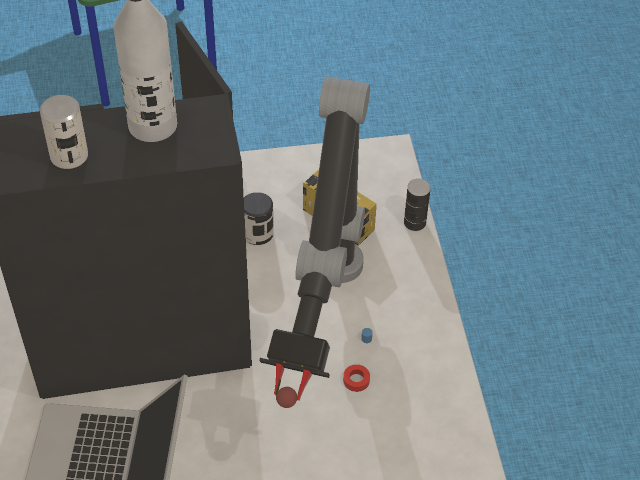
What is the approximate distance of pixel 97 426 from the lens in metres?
2.562

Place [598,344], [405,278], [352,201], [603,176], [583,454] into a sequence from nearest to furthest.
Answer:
1. [352,201]
2. [405,278]
3. [583,454]
4. [598,344]
5. [603,176]

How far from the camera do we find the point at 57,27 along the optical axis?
14.466 ft

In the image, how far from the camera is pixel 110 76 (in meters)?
4.255

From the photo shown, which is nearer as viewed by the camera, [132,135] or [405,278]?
[132,135]

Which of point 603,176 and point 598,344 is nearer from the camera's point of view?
point 598,344

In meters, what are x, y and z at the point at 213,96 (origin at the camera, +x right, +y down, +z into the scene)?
(-0.196, -0.264, 2.277)

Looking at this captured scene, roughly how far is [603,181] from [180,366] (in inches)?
73.87

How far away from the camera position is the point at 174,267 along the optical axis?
2360 millimetres

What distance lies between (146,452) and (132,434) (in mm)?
108

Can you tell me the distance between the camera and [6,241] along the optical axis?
7.259 feet

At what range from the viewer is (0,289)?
2797 mm

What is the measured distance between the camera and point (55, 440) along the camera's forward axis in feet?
8.338

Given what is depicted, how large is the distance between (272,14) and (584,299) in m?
1.586

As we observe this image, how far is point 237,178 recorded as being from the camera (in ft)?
7.217

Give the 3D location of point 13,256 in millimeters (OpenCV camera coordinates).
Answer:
(-556, 30, 2247)

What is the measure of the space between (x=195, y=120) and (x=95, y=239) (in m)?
0.283
